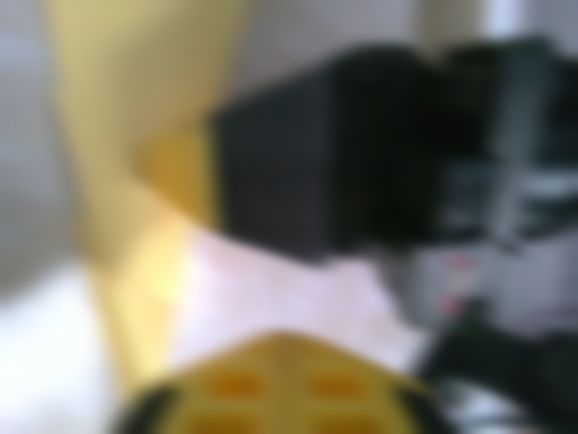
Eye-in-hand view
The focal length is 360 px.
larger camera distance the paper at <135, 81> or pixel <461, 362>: Pixel <461, 362>
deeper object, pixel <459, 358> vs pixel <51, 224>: Pixel <459, 358>
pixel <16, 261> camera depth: 4.1 inches
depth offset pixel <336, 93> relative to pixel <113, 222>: -1.0 inches
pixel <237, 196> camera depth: 4.0 inches
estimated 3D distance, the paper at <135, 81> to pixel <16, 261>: 2.7 inches
